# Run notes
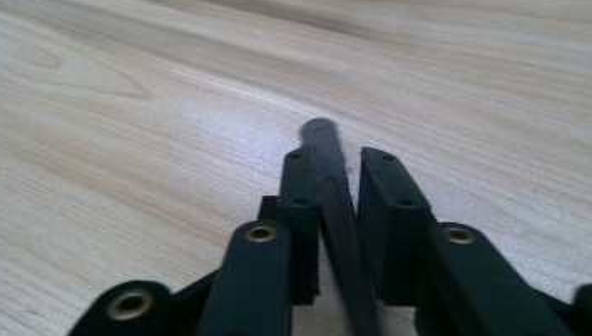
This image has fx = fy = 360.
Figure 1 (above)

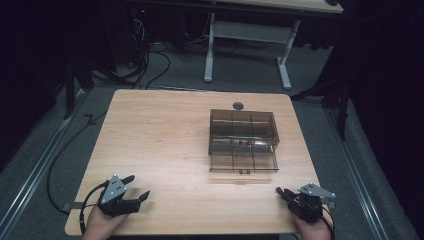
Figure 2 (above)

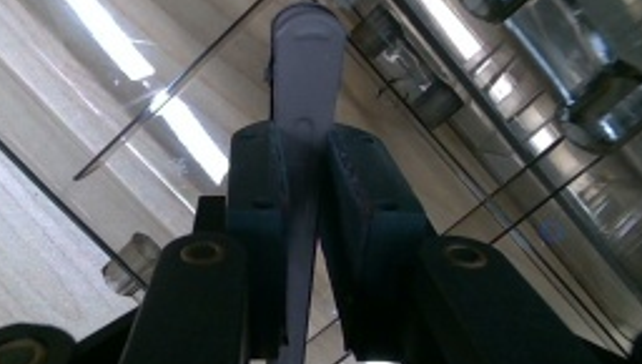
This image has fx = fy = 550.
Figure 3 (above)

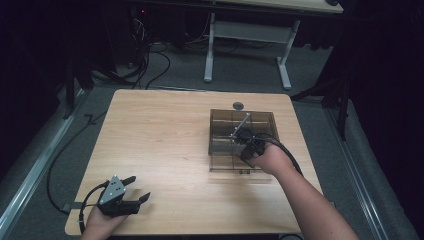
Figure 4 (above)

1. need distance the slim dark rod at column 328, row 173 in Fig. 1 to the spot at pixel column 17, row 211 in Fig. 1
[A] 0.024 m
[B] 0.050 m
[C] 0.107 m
[C]
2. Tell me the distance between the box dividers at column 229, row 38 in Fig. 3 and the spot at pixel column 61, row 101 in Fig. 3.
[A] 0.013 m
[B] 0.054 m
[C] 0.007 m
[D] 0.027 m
[B]
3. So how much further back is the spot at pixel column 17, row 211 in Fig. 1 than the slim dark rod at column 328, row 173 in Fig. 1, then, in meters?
0.024 m
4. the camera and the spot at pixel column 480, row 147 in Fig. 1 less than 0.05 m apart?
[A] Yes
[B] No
[B]
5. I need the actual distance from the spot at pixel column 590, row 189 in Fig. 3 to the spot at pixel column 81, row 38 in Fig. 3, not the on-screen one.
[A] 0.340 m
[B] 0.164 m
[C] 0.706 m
[B]
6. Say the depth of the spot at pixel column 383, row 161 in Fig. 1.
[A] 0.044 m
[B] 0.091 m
[B]
